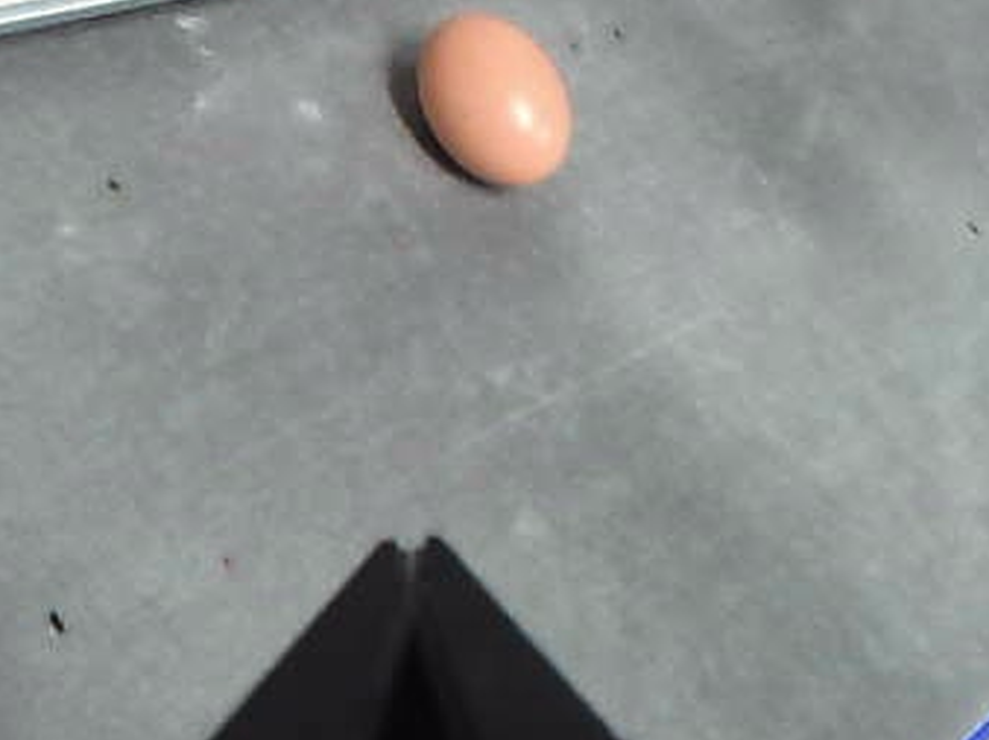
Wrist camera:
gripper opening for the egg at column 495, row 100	4.9 cm
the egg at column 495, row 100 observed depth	40.9 cm
